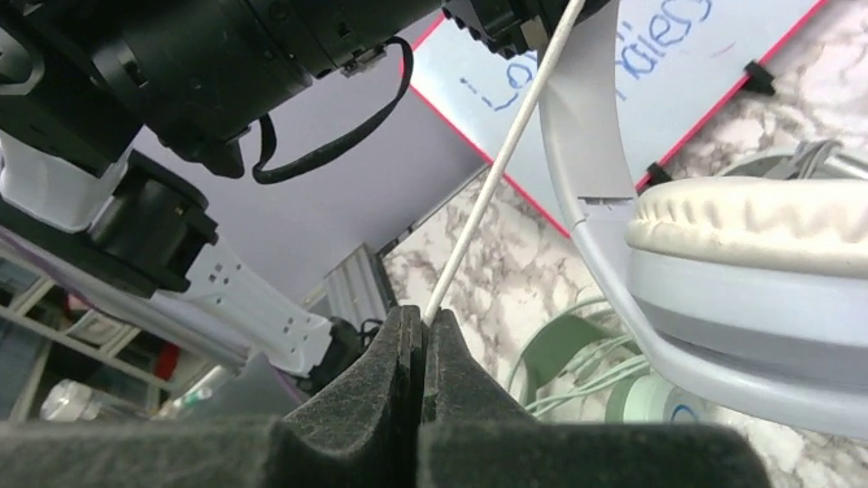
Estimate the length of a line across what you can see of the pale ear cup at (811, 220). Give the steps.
True size ~ 1.6 cm
Edge pixels: (810, 273), (812, 179)
Apparent size = sqrt((812 - 810)**2 + (273 - 179)**2) = 94 px
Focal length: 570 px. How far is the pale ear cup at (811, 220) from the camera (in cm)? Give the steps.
Distance from the camera = focal length * true size / apparent size = 570 * 1.6 / 94 = 9.7 cm
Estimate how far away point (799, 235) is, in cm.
9.3
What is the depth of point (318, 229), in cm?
90.4
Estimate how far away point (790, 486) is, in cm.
40.8
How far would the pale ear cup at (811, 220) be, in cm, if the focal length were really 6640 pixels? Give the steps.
Distance from the camera = focal length * true size / apparent size = 6640 * 1.6 / 94 = 113.0 cm
